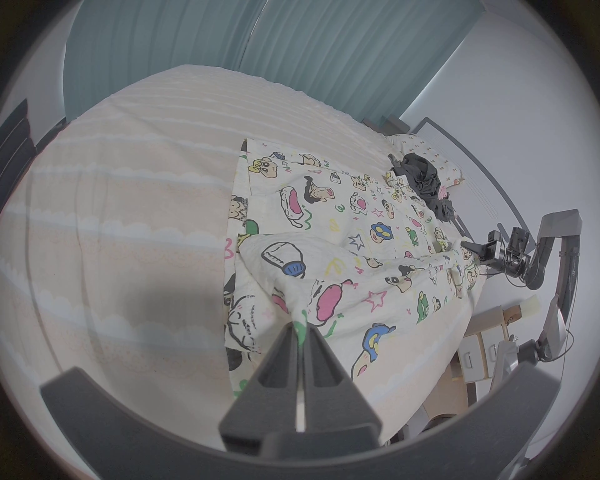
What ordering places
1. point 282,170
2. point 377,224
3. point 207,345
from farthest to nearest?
point 377,224 → point 282,170 → point 207,345

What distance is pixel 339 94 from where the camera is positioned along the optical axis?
1.111 metres

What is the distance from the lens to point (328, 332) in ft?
0.322

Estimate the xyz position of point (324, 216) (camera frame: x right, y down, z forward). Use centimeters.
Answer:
(3.3, -3.0, 20.6)

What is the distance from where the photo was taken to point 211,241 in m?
0.126

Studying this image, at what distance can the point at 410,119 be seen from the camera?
1.262 metres

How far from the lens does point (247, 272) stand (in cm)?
11.2

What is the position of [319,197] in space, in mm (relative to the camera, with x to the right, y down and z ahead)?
(29, -60, 223)

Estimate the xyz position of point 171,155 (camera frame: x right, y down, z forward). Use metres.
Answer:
(-0.160, -0.107, 0.156)

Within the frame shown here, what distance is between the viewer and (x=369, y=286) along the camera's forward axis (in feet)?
0.446

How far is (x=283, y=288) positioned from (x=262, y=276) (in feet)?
0.062

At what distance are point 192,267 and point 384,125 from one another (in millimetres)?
2161

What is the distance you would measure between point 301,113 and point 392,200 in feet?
1.407

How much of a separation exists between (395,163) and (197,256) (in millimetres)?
829

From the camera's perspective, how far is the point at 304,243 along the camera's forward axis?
0.127 meters

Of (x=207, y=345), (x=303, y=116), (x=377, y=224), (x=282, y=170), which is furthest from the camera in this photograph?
(x=303, y=116)

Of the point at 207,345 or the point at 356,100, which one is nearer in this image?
the point at 207,345

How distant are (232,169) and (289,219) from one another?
100mm

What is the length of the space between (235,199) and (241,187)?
2.0cm

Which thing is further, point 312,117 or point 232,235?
point 312,117

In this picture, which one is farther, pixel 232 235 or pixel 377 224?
pixel 377 224

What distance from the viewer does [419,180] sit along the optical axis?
0.561 m

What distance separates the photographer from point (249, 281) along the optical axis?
107mm
